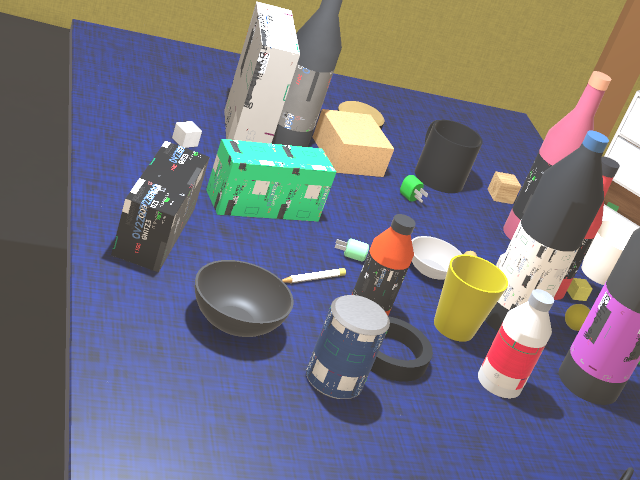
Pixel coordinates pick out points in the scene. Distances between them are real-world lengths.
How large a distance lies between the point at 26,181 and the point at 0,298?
533mm

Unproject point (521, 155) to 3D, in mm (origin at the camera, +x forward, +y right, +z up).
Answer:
(2155, 379, 159)

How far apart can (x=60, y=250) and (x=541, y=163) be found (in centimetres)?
152.3

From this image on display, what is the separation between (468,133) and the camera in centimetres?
195.6

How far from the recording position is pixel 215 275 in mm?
1474

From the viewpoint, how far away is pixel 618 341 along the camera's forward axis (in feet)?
4.915

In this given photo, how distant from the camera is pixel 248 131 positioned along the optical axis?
1.775 m

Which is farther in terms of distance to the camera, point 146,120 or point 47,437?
point 47,437

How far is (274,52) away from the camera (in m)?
1.704

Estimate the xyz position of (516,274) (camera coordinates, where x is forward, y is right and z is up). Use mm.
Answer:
(1583, 272, -48)

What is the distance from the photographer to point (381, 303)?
1.541 metres

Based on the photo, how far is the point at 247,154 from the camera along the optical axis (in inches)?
64.57

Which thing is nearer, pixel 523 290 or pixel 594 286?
pixel 523 290

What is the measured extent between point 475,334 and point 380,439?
30.6 centimetres

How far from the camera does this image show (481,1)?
4071mm

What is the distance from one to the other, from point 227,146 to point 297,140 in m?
0.253

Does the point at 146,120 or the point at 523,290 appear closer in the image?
the point at 523,290
